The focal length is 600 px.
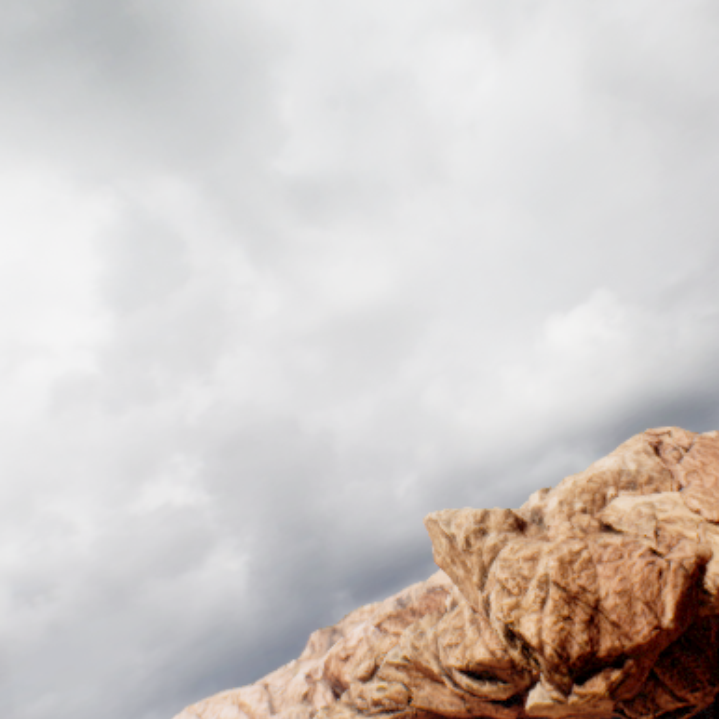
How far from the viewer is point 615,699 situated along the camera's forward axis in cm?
7094

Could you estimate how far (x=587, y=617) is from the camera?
220 feet

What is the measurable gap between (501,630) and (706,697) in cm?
2676

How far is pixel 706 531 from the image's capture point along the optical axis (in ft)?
238

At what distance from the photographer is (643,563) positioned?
6760cm

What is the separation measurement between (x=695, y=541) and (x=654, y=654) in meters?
14.9

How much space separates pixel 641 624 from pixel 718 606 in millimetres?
11658

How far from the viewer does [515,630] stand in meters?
70.6

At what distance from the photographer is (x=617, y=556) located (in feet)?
228

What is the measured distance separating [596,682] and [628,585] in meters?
10.8

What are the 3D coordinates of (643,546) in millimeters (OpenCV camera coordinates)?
(34631, 22020, 69922)

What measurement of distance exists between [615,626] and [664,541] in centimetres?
1347

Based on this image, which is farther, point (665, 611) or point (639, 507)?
point (639, 507)

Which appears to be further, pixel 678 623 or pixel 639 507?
pixel 639 507

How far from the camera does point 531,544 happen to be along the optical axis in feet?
250

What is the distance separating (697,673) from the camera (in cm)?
7033

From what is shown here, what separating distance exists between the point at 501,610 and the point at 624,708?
70.0 feet

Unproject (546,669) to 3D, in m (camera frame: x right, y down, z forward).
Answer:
(22.46, 35.21, 70.27)

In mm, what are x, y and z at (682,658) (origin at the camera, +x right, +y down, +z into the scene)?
(39475, 35403, 70987)

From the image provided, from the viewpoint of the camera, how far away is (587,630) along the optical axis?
66578 mm
